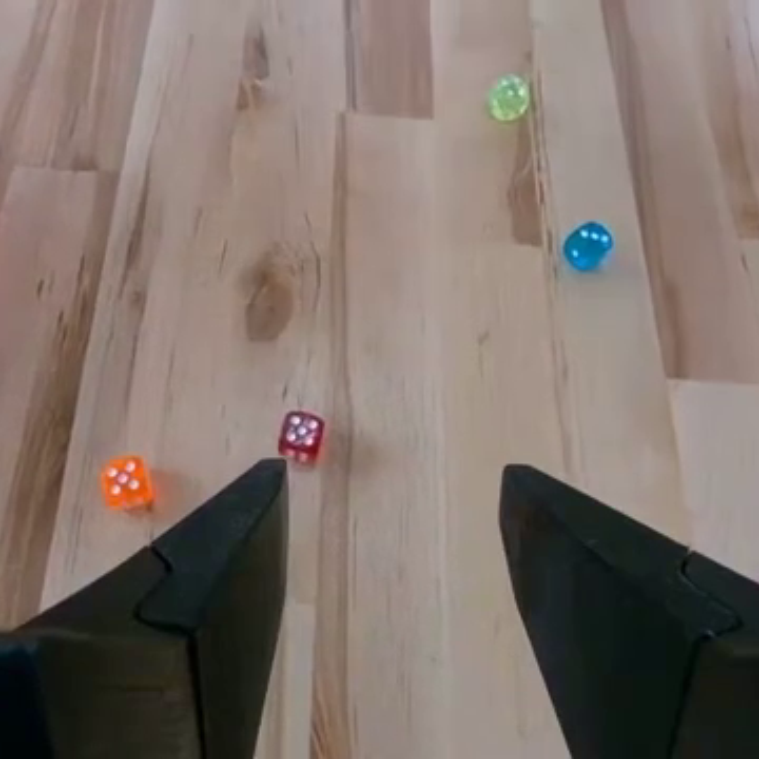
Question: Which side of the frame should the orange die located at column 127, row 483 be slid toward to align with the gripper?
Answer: Right

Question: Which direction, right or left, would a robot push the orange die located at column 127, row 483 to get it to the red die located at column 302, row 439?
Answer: Right

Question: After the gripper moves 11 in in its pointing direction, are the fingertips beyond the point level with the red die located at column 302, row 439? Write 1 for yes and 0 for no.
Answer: 1

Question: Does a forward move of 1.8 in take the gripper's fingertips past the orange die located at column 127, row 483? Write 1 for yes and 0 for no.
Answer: 0

